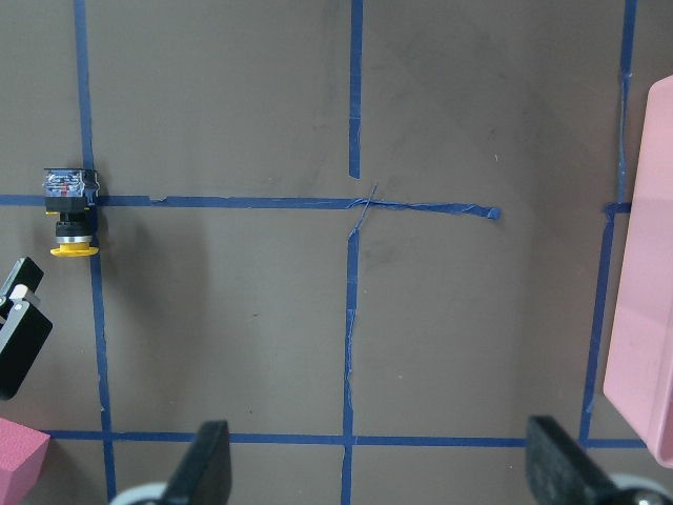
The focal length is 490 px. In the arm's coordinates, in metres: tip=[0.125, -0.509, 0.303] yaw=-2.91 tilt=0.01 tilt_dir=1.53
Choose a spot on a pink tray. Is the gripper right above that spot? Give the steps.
Pink tray: pixel (638, 378)
Where the gripper would land: (354, 279)
Gap right in the picture: about 0.239 m
Gap up in the picture: about -0.081 m
Picture right, in the arm's axes = (cos(yaw), sin(yaw)) = (cos(-2.91), sin(-2.91)) = (-0.973, -0.230)
Picture up, in the arm's axes = (-sin(yaw), cos(yaw)) = (0.230, -0.973)
Move = gap right * picture right + gap up * picture up = 0.239 * (-0.973, -0.230) + (-0.081) * (0.230, -0.973) = (-0.251, 0.024) m
New position = tip + move = (0.125, -0.509) + (-0.251, 0.024) = (-0.126, -0.485) m
Distance to move = sqrt((-0.251)^2 + 0.024^2) = 0.252 m
Lined up (within 0.02 m)? 0.252 >= 0.02, so no
